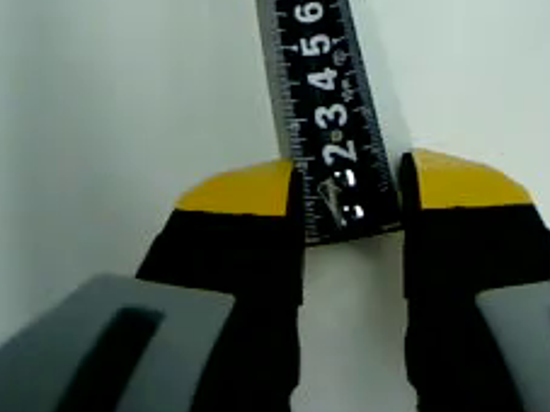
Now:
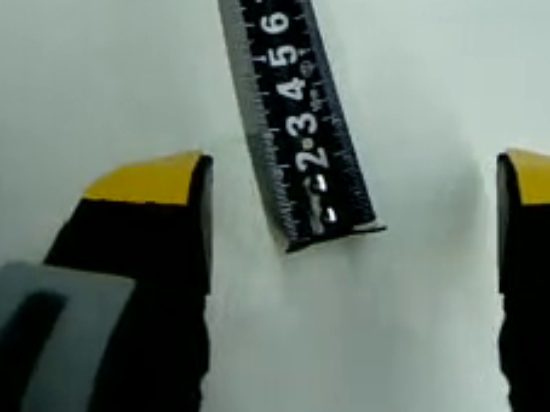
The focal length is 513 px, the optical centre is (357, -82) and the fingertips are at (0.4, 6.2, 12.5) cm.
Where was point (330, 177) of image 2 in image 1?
[359, 171]
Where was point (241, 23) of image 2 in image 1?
[273, 12]
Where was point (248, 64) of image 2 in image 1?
[278, 53]
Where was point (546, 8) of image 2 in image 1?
out of view
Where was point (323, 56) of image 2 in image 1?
[356, 45]
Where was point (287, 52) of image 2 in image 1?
[320, 41]
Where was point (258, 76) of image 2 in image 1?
[287, 65]
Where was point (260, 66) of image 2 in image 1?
[291, 56]
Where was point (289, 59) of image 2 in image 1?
[322, 48]
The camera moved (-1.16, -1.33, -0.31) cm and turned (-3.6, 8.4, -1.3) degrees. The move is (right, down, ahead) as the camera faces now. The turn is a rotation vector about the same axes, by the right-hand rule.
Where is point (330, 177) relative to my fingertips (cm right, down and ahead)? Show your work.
In image 1: (359, 171)
Lens distortion: large, but it mostly cancels out here
Without the rotation = (359, 171) rotated by (3.6, -8.4, 1.3) degrees = (279, 134)
Shift in x = 279 - 330 = -51 px
Pixels from centre = 279 - 357 = -78 px
Depth = (focal length × move right - pixels from centre × move ahead) / shift = (513 × (-1.16) - (-78) × (-0.31)) / (-51) = (-595.08 - 24.18) / (-51) = -619.26 / (-51) = 12.1 cm
Right of the camera ≈ -0.7 cm
Down from the camera ≈ 6.7 cm
Offset = (right, down, depth) - fingertips = (-0.7, 6.7, 12.1) - (0.4, 6.2, 12.5) = (-1.1, 0.5, -0.4) cm
Is that point where the fingertips would close? yes
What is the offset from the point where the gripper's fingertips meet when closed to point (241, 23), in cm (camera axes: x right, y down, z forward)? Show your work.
In image 1: (273, 12)
Lens distortion: small
Without the rotation = (273, 12) rotated by (3.6, -8.4, 1.3) degrees = (193, -21)
Shift in x = 193 - 241 = -48 px
Pixels from centre = 193 - 357 = -164 px
Depth = (focal length × move right - pixels from centre × move ahead) / shift = (513 × (-1.16) - (-164) × (-0.31)) / (-48) = (-595.08 - 50.84) / (-48) = -645.92 / (-48) = 13.5 cm
Right of the camera ≈ -3.2 cm
Down from the camera ≈ 2.8 cm
Offset = (right, down, depth) - fingertips = (-3.2, 2.8, 13.5) - (0.4, 6.2, 12.5) = (-3.6, -3.4, 1.0) cm
Is that point where the fingertips would close? no
